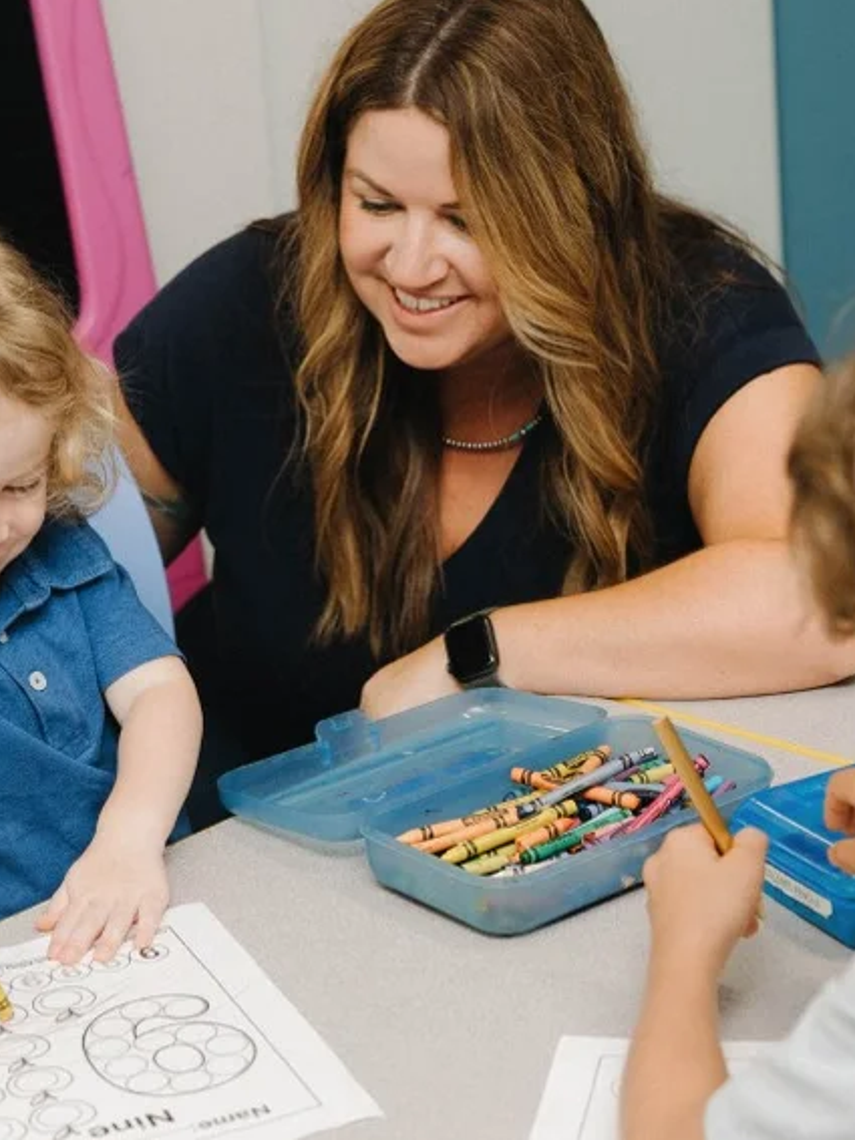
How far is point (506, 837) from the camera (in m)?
1.305
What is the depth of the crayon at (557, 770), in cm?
142.1
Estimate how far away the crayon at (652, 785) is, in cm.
136.8
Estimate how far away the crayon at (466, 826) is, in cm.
133.3
